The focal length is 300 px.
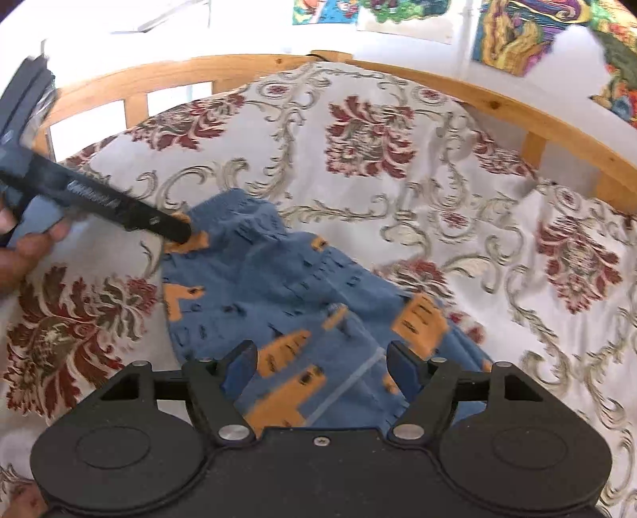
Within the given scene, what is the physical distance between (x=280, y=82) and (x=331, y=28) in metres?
0.400

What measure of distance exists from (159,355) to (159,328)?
0.087 feet

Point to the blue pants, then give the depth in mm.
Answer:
[287, 287], 246 mm

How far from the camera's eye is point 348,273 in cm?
26.2

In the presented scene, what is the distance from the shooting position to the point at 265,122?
365 millimetres

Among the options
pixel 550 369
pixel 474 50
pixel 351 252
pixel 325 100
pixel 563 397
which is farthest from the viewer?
pixel 474 50

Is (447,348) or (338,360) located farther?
(447,348)

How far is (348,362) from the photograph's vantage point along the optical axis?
0.189 metres

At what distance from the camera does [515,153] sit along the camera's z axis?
44.8 cm

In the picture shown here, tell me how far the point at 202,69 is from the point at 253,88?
13.1 cm

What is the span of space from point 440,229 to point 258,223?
0.692 ft

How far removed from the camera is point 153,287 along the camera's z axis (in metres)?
0.243

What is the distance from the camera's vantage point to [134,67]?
323 millimetres

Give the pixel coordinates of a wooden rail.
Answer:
(497,104)

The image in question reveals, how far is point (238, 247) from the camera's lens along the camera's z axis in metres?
0.265

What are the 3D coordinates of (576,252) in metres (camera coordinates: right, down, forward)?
(0.341, -0.028, 0.290)

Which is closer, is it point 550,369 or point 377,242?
point 550,369

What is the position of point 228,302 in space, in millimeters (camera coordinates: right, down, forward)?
(-77, 24, 236)

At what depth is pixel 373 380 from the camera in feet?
0.613
